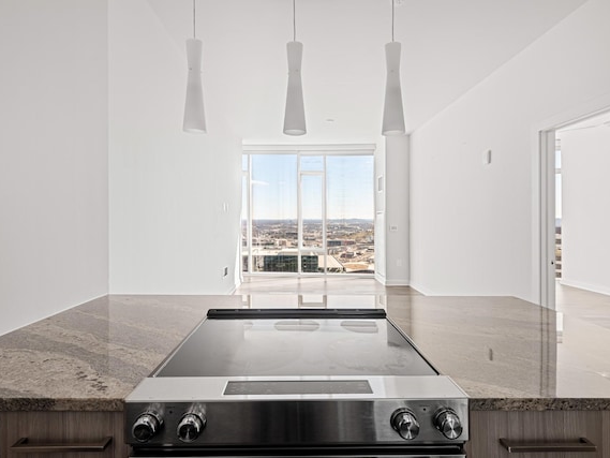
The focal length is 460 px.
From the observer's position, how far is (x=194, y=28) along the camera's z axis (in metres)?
3.04

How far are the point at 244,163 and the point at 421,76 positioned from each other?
4.96 m

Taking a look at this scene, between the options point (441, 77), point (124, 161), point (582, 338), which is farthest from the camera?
point (441, 77)

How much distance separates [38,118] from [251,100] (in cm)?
397

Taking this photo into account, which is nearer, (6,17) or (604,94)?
(6,17)

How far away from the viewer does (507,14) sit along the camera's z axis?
10.2 ft

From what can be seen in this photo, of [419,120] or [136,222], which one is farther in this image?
[419,120]

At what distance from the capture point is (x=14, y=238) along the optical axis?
4.69 ft

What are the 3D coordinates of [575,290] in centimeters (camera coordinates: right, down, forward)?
(409, 92, 694)

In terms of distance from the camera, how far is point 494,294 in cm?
435

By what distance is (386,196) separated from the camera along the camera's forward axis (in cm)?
781

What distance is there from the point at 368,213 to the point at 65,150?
7476 mm

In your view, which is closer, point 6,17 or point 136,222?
point 6,17

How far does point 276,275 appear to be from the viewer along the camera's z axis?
8.94 metres

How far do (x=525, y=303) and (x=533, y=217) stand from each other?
2076 mm

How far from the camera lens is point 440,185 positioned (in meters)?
6.12

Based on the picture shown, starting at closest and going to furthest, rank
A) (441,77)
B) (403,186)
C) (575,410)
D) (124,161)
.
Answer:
(575,410) → (124,161) → (441,77) → (403,186)

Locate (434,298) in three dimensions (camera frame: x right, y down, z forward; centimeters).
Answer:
(55, 29, 194)

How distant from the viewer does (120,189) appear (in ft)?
7.79

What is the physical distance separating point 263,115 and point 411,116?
79.5 inches

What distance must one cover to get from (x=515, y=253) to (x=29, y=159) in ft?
12.2

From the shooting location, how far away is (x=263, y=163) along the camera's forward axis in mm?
8911

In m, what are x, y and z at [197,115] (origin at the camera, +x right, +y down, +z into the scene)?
(-0.45, -0.47, 1.91)
